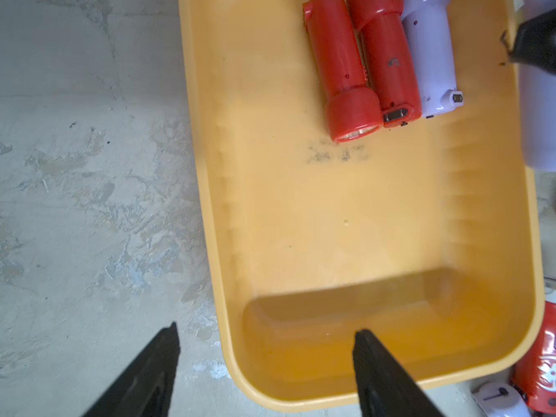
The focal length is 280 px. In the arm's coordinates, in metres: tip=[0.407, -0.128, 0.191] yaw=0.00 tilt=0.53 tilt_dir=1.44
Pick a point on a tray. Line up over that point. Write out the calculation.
Tray: pixel (314, 227)
Going straight down, the gripper lands at: (256, 257)
Gap right in the picture ≈ 0.056 m
Gap up in the picture ≈ 0.026 m
Picture right, in the arm's axes = (cos(yaw), sin(yaw)) = (cos(0.00), sin(0.00)) = (1.000, 0.000)
Picture up, in the arm's axes = (-sin(yaw), cos(yaw)) = (0.000, 1.000)
Move = gap right * picture right + gap up * picture up = 0.056 * (1.000, 0.000) + 0.026 * (0.000, 1.000) = (0.056, 0.026) m
New position = tip + move = (0.407, -0.128) + (0.056, 0.026) = (0.463, -0.102) m
Distance to move = sqrt(0.056^2 + 0.026^2) = 0.062 m
Lined up before the move (within 0.02 m)? 0.062 >= 0.02, so no
